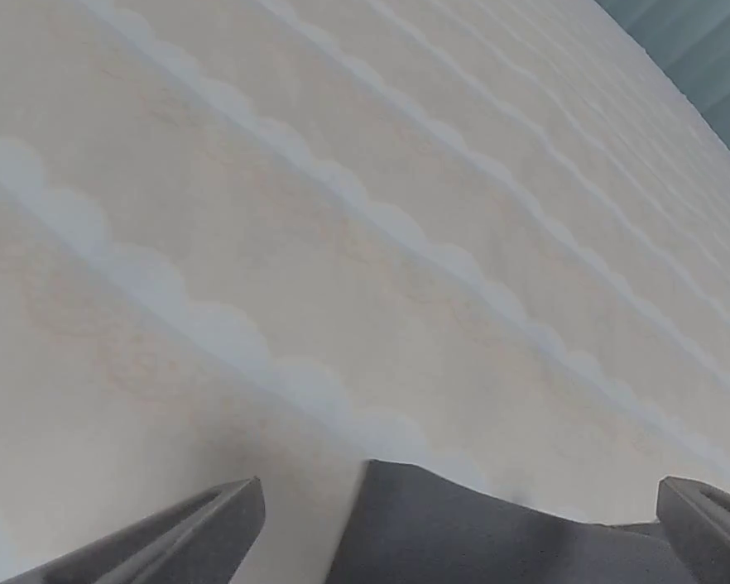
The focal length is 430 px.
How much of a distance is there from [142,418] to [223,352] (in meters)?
0.028

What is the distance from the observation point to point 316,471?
0.116 m

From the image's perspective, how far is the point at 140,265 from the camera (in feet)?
0.394

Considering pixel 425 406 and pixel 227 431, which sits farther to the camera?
pixel 425 406

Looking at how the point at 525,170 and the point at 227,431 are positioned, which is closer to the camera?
the point at 227,431

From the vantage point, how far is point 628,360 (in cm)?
20.1

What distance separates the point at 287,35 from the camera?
0.637 ft

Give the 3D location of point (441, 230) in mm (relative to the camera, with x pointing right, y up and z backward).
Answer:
(32, 26, -180)

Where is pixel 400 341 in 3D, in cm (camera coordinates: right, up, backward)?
(1.2, -1.7, -14.6)

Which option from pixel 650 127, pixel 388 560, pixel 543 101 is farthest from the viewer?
pixel 650 127

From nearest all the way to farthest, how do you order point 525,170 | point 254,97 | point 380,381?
point 380,381 < point 254,97 < point 525,170

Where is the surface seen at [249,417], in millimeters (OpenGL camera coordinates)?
(-32, -34, -116)

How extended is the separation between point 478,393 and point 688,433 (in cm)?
16.0

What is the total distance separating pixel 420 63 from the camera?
0.777ft

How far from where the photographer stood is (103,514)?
9.0cm

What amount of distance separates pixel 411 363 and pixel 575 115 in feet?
0.971

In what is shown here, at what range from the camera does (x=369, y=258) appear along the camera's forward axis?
0.157m

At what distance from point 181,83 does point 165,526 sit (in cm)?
15.0

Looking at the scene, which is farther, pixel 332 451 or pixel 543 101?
pixel 543 101

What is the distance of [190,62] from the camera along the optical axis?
0.160m

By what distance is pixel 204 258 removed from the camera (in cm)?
13.0

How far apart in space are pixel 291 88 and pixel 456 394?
0.472 feet

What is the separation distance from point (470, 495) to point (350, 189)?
0.119m
